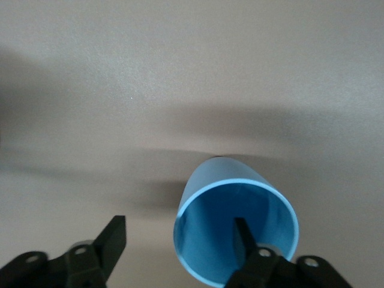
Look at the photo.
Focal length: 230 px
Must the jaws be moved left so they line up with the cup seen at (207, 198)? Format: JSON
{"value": false}
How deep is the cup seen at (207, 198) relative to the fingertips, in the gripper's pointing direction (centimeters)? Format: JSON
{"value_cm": 8.9}
